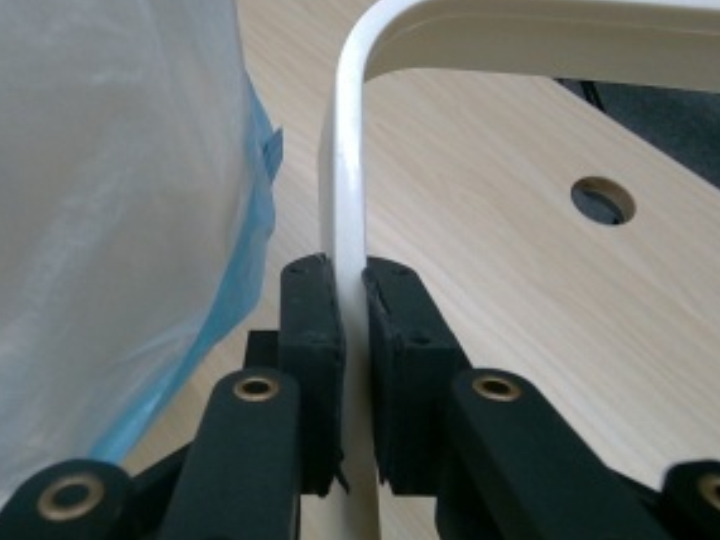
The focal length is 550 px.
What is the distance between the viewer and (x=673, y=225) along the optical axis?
1.470ft

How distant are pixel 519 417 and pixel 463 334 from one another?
31.3 centimetres

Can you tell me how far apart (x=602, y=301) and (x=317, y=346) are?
36.8 centimetres

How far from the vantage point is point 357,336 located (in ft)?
0.326

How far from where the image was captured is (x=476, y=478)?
0.065m

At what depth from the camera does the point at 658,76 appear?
0.613ft

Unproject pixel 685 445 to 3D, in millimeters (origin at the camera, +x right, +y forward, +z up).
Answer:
(195, 356, -106)

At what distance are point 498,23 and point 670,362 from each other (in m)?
0.303

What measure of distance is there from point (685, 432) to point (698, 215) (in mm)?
183

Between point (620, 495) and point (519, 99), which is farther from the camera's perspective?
point (519, 99)

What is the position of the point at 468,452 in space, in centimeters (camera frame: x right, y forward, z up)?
(1.3, 6.7, -2.2)

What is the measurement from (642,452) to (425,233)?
0.195m

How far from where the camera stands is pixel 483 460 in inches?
2.50

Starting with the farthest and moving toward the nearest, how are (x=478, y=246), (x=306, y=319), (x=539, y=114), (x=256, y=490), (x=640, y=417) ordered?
(x=539, y=114) > (x=478, y=246) > (x=640, y=417) > (x=306, y=319) > (x=256, y=490)

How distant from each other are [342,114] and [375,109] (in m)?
0.376

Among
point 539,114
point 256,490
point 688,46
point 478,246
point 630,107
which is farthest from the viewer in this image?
point 630,107

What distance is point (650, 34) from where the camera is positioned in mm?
171

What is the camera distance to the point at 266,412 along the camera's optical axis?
0.067 m

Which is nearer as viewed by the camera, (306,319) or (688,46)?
(306,319)

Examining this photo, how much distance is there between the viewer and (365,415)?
0.094m

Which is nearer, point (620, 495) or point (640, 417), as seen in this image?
point (620, 495)

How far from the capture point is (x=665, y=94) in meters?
1.533

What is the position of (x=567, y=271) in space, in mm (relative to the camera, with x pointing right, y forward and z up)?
(147, 414, -1)
